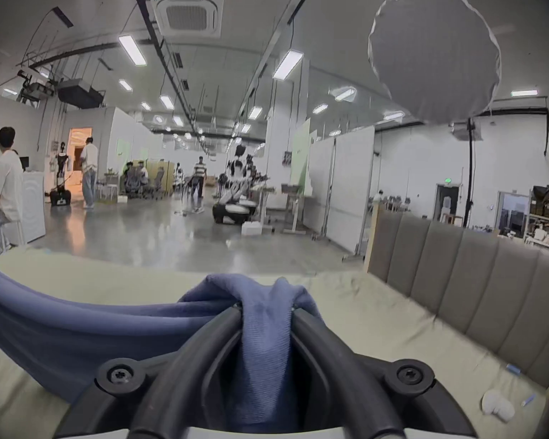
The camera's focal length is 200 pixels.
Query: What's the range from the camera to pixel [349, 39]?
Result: 391 centimeters
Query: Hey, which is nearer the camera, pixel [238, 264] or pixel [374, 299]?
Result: pixel [374, 299]
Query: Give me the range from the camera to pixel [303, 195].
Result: 355 centimeters
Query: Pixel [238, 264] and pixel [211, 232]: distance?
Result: 126 centimeters
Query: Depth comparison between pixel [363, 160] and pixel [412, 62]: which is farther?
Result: pixel [363, 160]
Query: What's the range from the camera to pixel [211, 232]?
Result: 318 centimeters
